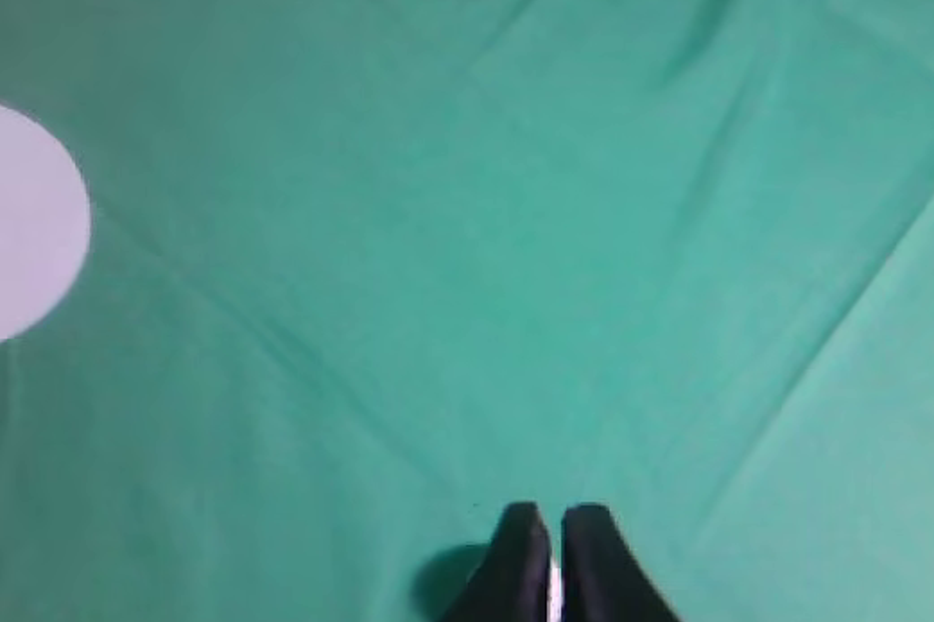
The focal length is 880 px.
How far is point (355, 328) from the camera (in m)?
0.422
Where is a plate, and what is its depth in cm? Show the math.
Pixel: (18, 230)
Edge pixels: (35, 120), (35, 325)
Size in the image = 325 - 120 = 205 px
Real size ~ 10.4 cm
Depth = focal length * real size / size in the image = 880 * 10.4 / 205 = 44.6 cm
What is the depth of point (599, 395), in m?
0.413
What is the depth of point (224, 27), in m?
0.470
